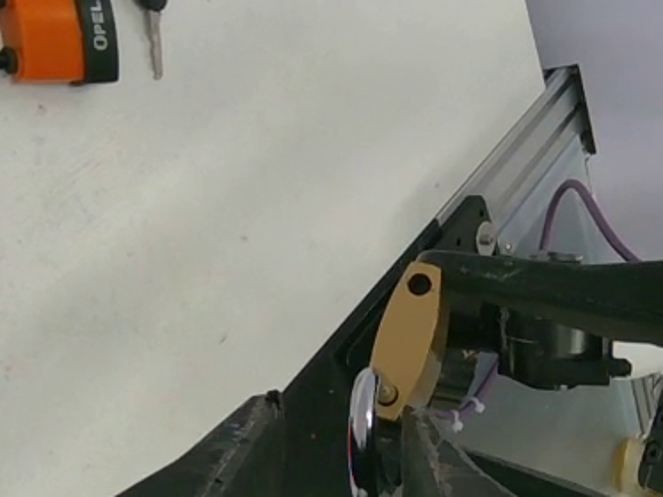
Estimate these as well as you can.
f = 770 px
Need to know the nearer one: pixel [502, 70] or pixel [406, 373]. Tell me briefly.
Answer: That would be pixel [406, 373].
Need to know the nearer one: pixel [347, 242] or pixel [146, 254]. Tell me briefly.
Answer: That would be pixel [146, 254].
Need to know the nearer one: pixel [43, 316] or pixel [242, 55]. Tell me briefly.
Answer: That would be pixel [43, 316].
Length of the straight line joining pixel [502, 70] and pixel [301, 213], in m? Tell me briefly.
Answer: 0.263 meters
